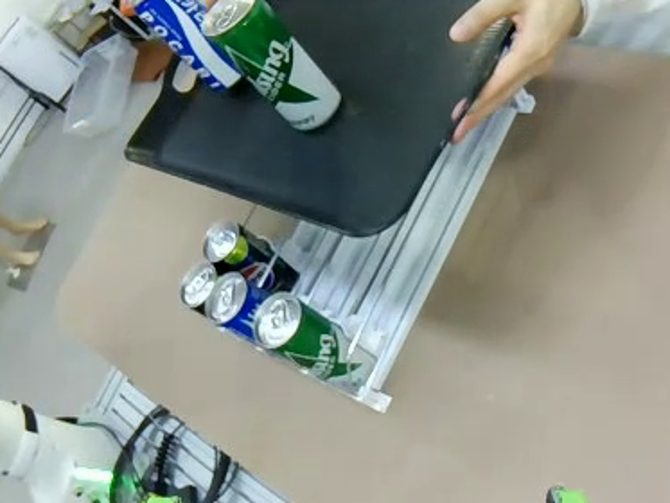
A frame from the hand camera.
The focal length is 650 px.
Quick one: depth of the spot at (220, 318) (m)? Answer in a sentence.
The estimated depth of the spot at (220, 318) from the camera is 0.606 meters.
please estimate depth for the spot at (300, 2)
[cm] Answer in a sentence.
The range from the camera to the spot at (300, 2) is 72.1 centimeters.
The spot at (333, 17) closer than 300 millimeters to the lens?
Nope.
